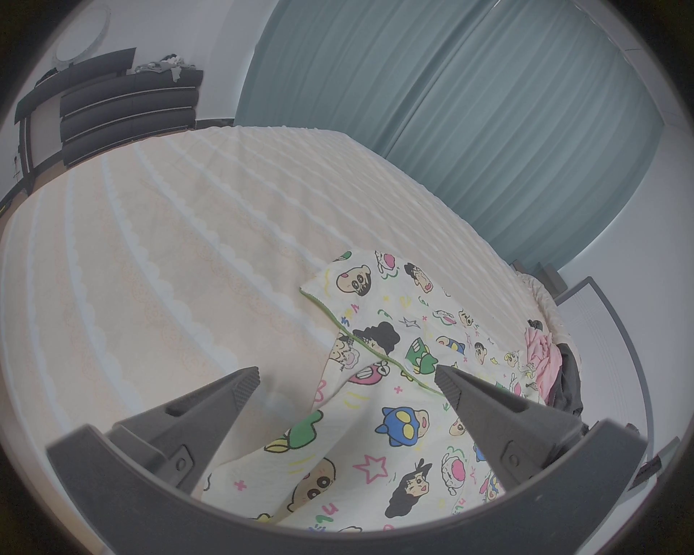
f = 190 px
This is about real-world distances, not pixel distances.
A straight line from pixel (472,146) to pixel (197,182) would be 144.3 centimetres long.
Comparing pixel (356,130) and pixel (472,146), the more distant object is pixel (356,130).
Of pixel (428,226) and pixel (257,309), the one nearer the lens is pixel (257,309).
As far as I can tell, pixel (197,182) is 22.3 centimetres from the camera.
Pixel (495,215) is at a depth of 108.9 centimetres.
